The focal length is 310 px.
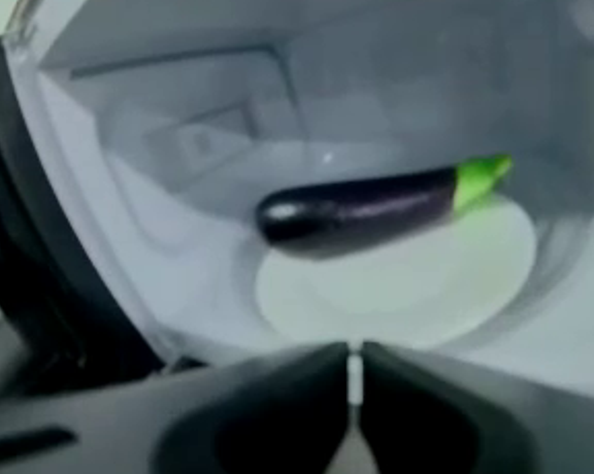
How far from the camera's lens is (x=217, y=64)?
0.852 feet

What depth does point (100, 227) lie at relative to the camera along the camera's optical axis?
0.180 m

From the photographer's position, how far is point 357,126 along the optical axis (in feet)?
1.087

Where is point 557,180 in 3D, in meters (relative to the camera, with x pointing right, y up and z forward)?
(0.188, 0.037, 0.175)

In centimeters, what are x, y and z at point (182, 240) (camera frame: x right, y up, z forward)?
(-8.7, -0.3, 23.7)

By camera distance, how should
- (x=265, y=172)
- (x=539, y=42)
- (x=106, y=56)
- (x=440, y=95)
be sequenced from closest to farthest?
(x=106, y=56) < (x=539, y=42) < (x=440, y=95) < (x=265, y=172)

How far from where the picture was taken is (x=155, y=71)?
20.8 centimetres

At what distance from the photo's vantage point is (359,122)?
32.7 cm

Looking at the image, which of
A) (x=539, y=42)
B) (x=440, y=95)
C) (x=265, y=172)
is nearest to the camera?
(x=539, y=42)

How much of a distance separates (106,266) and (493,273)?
0.221 metres

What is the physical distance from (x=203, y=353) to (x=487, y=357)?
17.7cm

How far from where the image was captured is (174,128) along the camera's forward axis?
24.2 centimetres

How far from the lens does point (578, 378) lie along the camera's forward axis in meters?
0.082

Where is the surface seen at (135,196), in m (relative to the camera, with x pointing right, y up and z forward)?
(-0.110, 0.025, 0.203)

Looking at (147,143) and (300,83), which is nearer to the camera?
(147,143)

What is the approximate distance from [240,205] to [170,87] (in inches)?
4.79

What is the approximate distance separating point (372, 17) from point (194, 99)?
18.7 centimetres

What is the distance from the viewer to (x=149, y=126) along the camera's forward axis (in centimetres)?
21.6

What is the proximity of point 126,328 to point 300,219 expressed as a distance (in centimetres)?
14.2

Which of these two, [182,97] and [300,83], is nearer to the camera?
[182,97]

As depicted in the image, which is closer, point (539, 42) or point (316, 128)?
point (539, 42)

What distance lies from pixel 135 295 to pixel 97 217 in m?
0.057

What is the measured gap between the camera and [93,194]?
17.6cm
